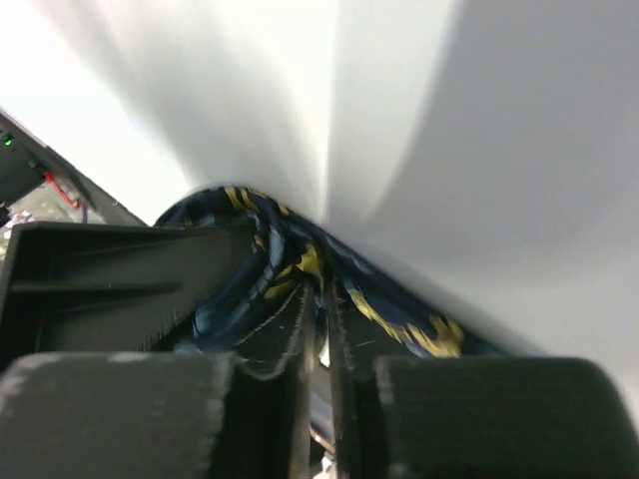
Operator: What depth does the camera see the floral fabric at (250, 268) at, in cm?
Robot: 15
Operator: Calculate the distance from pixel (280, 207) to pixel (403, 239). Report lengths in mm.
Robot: 57
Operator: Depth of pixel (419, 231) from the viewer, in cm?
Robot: 11
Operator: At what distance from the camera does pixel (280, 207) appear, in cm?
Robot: 15
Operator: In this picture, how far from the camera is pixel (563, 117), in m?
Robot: 0.06
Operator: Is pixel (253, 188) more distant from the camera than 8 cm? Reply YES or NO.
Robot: YES
